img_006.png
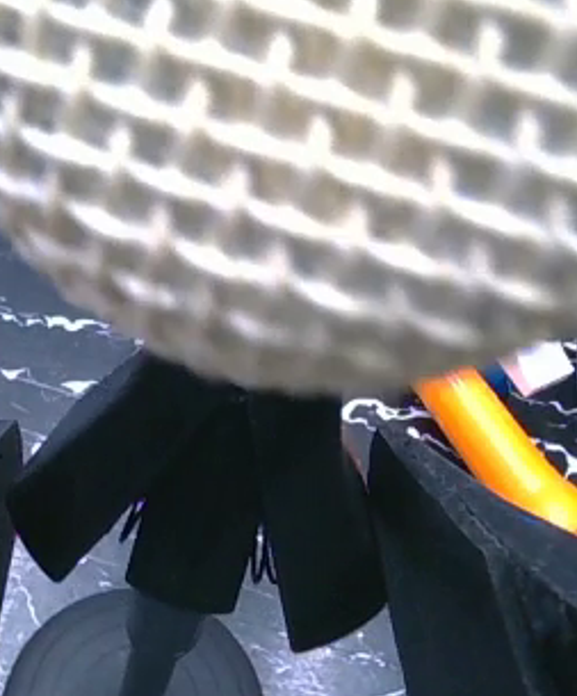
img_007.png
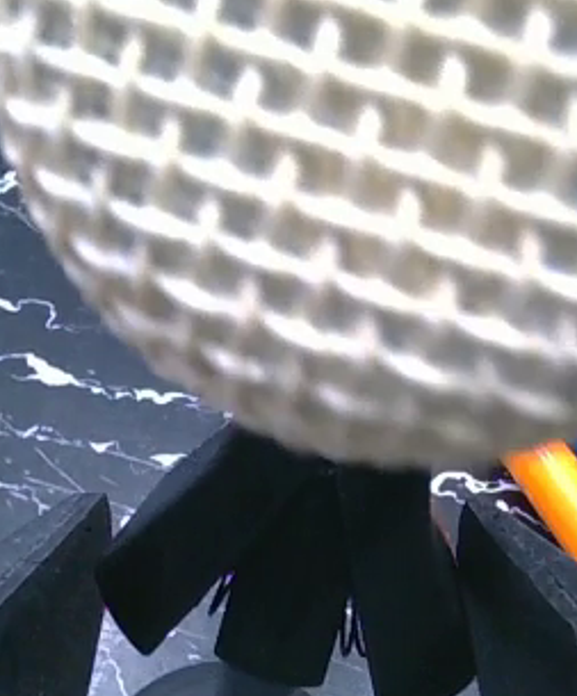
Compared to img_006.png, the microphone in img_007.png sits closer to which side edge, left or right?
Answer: Right.
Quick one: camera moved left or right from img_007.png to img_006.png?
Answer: Right.
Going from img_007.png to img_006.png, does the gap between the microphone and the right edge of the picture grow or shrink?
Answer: Grow.
